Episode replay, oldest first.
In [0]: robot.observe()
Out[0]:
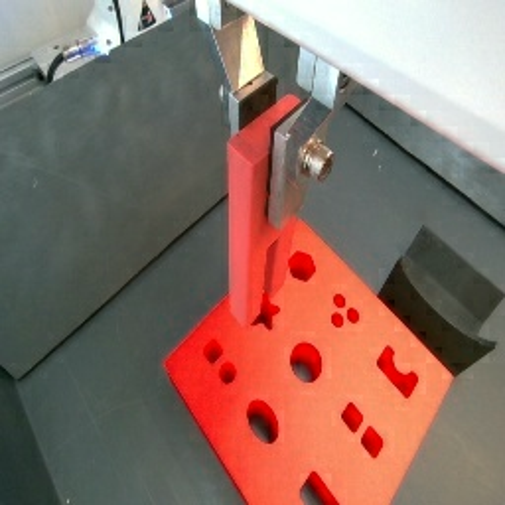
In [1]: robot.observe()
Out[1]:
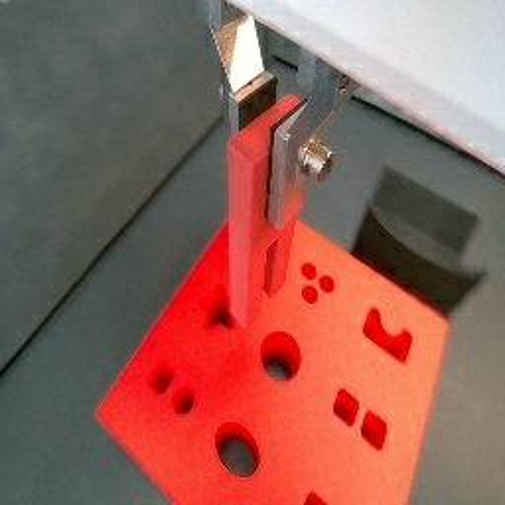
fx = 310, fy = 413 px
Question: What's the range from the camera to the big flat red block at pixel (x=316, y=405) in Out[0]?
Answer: approximately 32.5 centimeters

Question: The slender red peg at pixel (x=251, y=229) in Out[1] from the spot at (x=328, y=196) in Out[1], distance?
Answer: approximately 31.2 centimeters

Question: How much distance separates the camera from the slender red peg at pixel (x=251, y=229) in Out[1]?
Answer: approximately 14.1 centimeters

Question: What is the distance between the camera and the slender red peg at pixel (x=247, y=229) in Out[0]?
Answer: approximately 14.4 centimeters

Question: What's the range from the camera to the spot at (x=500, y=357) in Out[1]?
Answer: approximately 33.0 centimeters

